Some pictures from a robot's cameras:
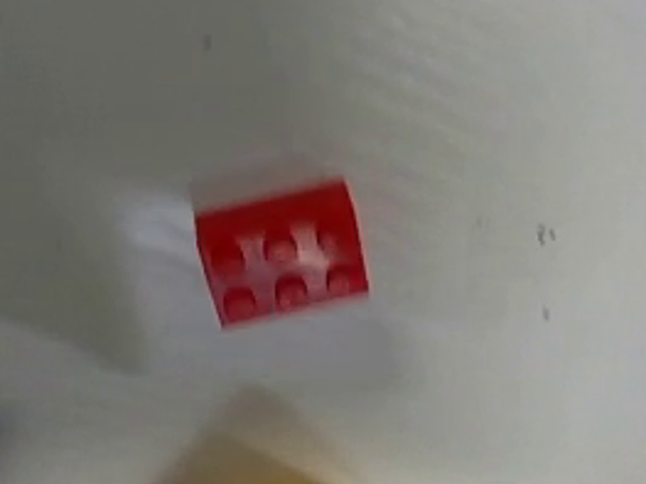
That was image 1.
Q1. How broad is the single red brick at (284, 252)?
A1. 0.9 inches

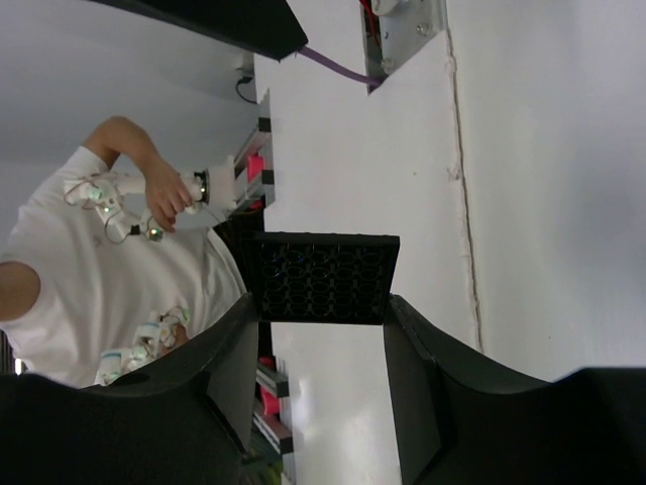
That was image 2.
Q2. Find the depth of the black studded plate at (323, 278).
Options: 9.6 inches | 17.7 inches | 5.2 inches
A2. 5.2 inches

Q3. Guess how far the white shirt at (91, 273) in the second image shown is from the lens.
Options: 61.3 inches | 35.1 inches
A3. 35.1 inches

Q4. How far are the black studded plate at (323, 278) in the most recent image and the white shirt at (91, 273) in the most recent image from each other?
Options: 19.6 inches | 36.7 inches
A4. 36.7 inches

